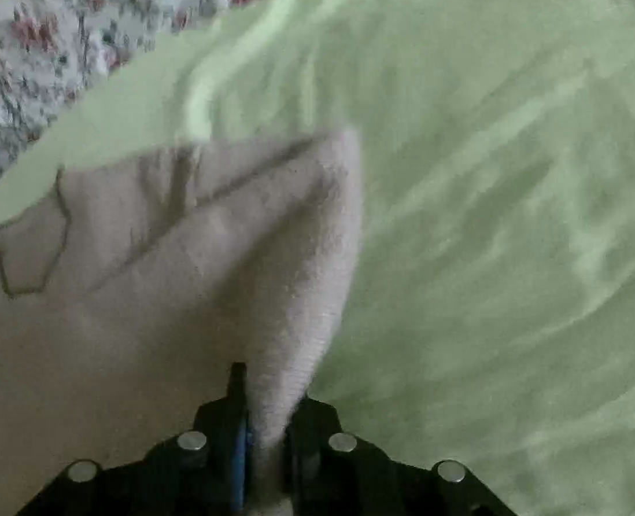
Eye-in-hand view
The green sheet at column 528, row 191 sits 12.2 centimetres from the camera.
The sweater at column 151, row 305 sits 14.8 centimetres from the camera.
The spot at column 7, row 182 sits 27.8 centimetres from the camera.
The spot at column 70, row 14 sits 20.4 centimetres from the camera.
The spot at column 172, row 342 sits 14.0 centimetres from the camera.
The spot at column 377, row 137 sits 15.4 centimetres from the camera.
